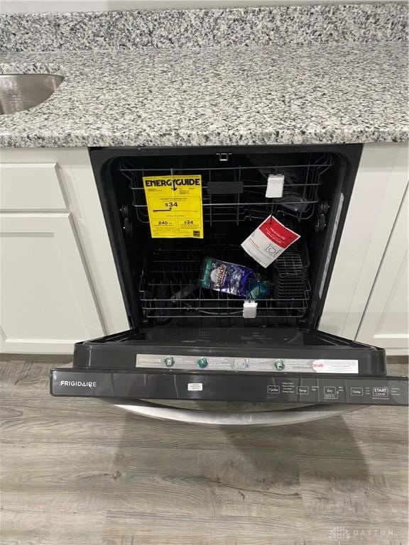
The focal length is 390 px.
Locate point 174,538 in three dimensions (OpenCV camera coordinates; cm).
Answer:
(-8, 72, 105)

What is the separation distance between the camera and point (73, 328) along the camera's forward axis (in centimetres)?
123

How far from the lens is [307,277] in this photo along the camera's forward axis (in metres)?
1.11

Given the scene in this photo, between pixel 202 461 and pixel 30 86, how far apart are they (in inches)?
50.3

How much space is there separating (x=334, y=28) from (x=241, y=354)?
1032 millimetres

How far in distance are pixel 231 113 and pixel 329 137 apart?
21cm

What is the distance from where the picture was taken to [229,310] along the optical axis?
1155 mm

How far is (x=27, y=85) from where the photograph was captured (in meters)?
1.21

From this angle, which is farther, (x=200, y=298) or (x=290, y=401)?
(x=200, y=298)

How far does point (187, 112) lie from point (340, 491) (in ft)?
3.63

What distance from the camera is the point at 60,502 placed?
44.2 inches

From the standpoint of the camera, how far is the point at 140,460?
1202 mm

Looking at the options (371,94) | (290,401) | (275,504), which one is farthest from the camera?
(275,504)

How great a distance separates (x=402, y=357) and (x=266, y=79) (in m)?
1.08

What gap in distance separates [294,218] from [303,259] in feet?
0.40

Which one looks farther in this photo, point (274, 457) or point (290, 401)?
point (274, 457)

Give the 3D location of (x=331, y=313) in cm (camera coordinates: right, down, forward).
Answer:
(37, 12, 112)

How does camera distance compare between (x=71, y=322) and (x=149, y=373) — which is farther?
(x=71, y=322)

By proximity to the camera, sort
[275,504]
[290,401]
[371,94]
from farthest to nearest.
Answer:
[275,504]
[371,94]
[290,401]

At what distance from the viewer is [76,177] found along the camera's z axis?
2.81 feet

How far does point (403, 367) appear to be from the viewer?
141 centimetres

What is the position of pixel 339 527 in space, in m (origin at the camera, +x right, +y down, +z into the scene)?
(0.37, 0.70, 1.06)

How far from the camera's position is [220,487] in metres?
1.14
